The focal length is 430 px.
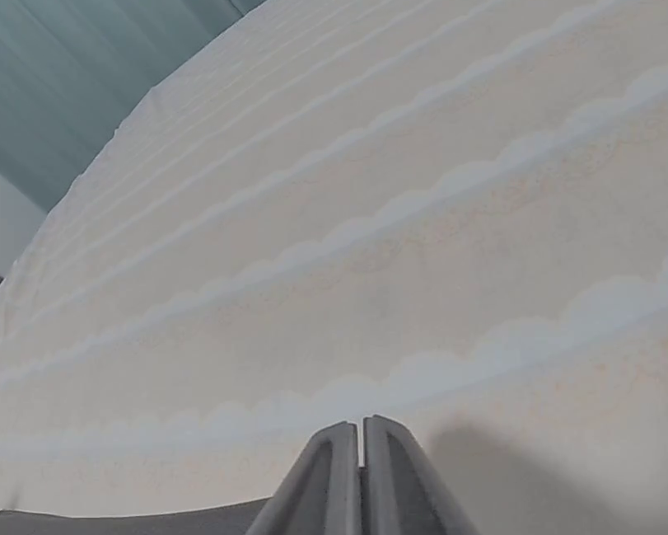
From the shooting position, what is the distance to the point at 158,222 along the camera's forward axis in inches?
14.05

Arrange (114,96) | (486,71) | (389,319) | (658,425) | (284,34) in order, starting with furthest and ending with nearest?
1. (114,96)
2. (284,34)
3. (486,71)
4. (389,319)
5. (658,425)

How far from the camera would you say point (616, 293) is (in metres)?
0.10

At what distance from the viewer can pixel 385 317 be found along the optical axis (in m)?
0.15

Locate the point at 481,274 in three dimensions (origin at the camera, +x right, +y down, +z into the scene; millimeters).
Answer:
(48, 3, 136)

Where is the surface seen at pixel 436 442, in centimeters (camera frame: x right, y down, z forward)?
(2.8, 4.9, 11.4)

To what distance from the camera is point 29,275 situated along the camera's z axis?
24.23 inches

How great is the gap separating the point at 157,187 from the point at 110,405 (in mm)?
263

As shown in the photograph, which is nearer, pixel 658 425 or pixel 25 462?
pixel 658 425

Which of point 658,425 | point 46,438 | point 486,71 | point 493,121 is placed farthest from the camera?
point 46,438

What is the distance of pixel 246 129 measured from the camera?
1.191 feet

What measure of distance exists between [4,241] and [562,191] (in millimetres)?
2500

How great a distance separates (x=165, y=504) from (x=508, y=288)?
15.5cm

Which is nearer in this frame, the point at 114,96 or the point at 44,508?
the point at 44,508

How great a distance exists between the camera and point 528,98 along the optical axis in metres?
0.17

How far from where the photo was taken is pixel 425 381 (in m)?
0.13

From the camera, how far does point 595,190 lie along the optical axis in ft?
0.41

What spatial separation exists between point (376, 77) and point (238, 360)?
8.00 inches

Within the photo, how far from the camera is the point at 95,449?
8.38 inches

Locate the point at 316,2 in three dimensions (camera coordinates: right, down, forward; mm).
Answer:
(-28, -392, 564)

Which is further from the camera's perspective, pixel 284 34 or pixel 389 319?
pixel 284 34

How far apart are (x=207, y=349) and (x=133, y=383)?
0.06 meters

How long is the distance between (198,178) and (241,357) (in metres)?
0.22
